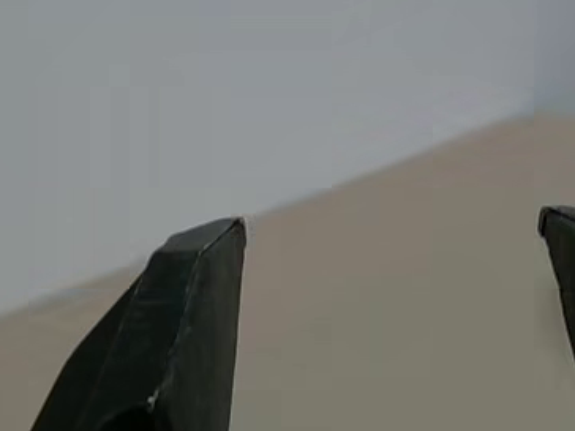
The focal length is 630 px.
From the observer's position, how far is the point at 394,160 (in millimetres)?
786

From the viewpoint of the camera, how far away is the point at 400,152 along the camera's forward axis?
0.795 meters

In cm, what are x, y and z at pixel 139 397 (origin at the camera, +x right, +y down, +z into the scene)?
(-1.4, 1.7, 6.2)

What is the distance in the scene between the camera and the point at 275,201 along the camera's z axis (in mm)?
704

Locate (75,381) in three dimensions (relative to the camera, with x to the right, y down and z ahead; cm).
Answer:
(-2.1, 1.7, 6.6)

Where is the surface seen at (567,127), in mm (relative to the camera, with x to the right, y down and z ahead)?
(373, -117, 797)

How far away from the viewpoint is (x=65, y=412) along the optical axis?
6.4 cm

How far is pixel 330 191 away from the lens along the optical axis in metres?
0.722

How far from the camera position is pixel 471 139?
812 millimetres

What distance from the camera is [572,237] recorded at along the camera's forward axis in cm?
9.2

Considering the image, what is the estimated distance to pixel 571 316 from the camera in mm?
96

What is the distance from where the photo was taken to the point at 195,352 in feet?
0.234
